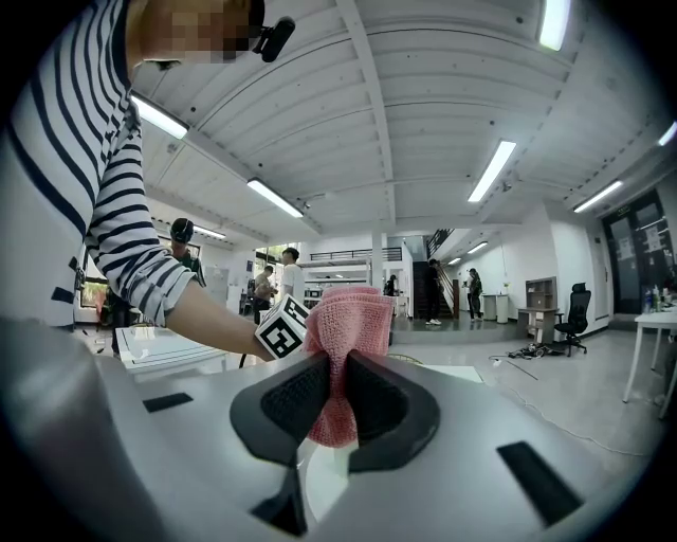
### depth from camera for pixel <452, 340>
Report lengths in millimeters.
2834

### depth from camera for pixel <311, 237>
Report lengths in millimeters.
4206

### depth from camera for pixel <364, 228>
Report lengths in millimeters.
3747

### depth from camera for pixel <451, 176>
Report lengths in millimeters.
1919

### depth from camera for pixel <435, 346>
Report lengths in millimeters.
2811

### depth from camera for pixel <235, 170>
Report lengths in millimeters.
1690

